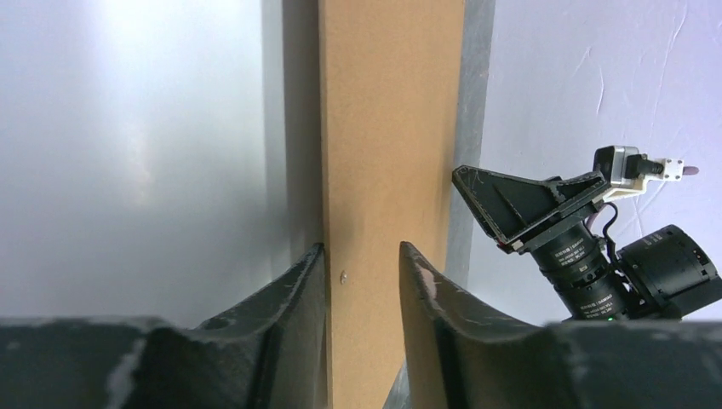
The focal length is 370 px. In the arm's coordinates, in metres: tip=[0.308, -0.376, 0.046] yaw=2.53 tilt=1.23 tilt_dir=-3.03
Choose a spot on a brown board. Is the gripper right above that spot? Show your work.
Brown board: pixel (389, 40)
Spot straight below the gripper: (291, 240)
Gap right in the image ≈ 0.080 m
Gap up in the image ≈ 0.097 m
Image right, in the arm's axes = (cos(yaw), sin(yaw)) = (cos(2.53), sin(2.53)) = (-0.819, 0.574)
Image up, in the arm's axes = (-sin(yaw), cos(yaw)) = (-0.574, -0.819)
Move = gap right * image right + gap up * image up = 0.080 * (-0.819, 0.574) + 0.097 * (-0.574, -0.819) = (-0.121, -0.034) m
Target = tip + move = (0.308, -0.376) + (-0.121, -0.034) = (0.187, -0.410) m
Distance to move = sqrt((-0.121)^2 + (-0.034)^2) = 0.126 m
Lined up (within 0.02 m)? 0.126 >= 0.02, so no
